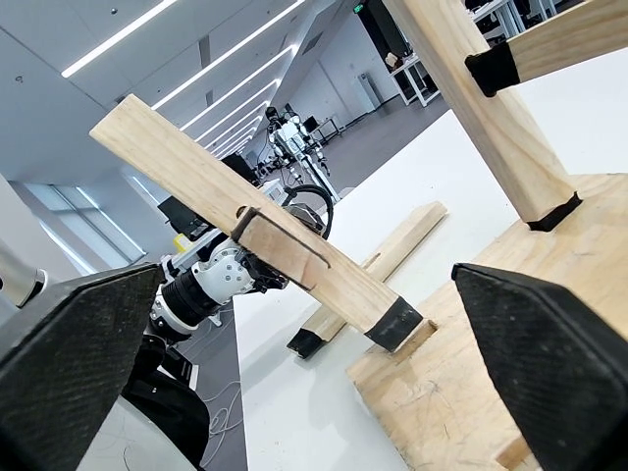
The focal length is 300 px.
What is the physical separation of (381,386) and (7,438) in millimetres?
181

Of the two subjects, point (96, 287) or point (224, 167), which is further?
point (224, 167)

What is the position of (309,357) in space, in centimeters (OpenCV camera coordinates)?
(0.0, 10.8, 31.3)

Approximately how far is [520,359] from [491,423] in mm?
95

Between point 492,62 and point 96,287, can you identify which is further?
point 492,62

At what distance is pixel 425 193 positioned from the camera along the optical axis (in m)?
0.44

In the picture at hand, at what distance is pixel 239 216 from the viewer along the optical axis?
184 millimetres

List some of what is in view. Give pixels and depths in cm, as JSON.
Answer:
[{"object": "standing leg", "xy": [482, 109], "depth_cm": 19.4}]

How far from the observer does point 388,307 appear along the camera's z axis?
0.20 metres

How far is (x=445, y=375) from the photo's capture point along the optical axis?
16.8cm

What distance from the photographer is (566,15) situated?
5.27 inches

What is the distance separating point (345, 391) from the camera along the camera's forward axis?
243mm

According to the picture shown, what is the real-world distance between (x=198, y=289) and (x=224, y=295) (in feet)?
0.10

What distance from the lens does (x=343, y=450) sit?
0.20 m

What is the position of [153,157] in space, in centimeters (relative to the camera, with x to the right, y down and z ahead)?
(-9.2, -5.8, 17.7)

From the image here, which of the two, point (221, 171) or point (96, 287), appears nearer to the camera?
point (96, 287)

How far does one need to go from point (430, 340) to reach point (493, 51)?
0.580 ft

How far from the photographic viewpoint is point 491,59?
0.580 ft
